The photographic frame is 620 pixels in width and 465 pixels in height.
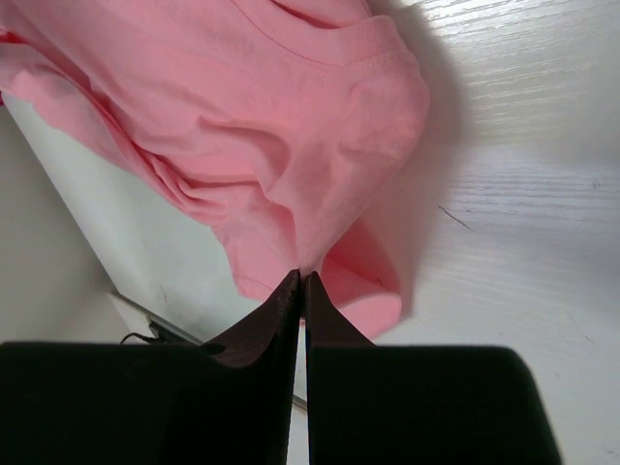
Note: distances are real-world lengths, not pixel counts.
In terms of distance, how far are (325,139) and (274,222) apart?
0.084 meters

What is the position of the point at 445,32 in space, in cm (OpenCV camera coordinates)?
(4.7, -7.3, 14.0)

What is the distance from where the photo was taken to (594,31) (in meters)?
0.113

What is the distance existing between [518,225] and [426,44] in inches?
3.25

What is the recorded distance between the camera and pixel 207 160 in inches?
10.92

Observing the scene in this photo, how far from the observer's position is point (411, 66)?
0.148 m

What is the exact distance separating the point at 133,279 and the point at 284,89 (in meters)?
0.559

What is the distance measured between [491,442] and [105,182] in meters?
0.541

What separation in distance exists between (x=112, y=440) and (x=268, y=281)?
27.7cm

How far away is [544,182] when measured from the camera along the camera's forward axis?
0.470ft

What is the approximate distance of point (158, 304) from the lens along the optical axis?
62.0 cm

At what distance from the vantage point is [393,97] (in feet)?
0.507

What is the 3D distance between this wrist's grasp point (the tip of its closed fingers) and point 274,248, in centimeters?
12.3

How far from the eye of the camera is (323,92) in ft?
0.601

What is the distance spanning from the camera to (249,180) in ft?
0.861

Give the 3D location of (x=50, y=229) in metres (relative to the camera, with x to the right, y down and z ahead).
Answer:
(-0.512, -0.001, 0.719)

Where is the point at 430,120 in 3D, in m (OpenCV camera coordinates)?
(0.047, -0.046, 0.160)

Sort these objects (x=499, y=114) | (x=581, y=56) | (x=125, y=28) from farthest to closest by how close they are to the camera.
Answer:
(x=125, y=28), (x=499, y=114), (x=581, y=56)

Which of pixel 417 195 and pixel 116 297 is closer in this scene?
pixel 417 195

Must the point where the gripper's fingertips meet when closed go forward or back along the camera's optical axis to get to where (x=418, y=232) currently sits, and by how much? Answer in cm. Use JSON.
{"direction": "forward", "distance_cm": 4.5}

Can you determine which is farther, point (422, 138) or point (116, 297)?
point (116, 297)

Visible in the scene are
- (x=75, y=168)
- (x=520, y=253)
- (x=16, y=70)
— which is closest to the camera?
(x=520, y=253)

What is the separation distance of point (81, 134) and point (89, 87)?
0.080 metres

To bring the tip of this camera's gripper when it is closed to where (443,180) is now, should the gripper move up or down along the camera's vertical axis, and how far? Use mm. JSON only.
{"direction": "up", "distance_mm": 41}

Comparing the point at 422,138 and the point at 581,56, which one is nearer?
the point at 581,56

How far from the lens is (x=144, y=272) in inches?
22.53

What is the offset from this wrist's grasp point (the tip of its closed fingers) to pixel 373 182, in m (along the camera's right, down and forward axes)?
(0.031, -0.040, 0.023)
